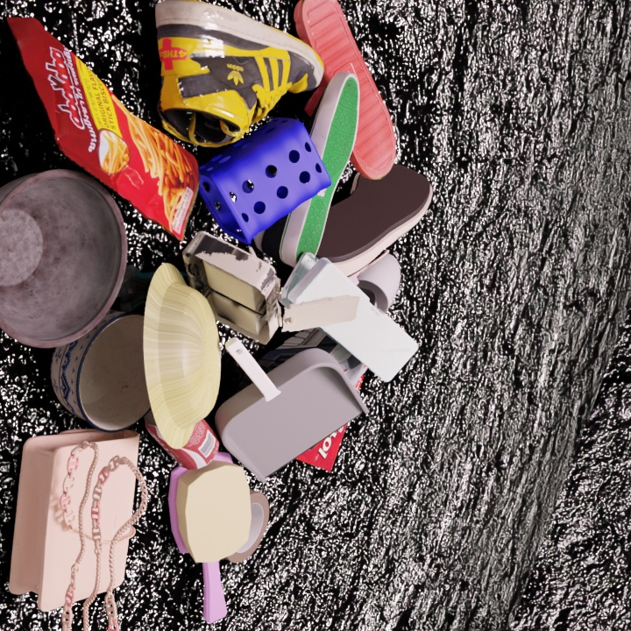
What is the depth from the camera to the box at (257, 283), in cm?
85.4
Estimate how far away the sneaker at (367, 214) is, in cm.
112.6
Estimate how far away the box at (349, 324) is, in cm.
97.4
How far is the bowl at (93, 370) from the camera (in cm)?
76.4
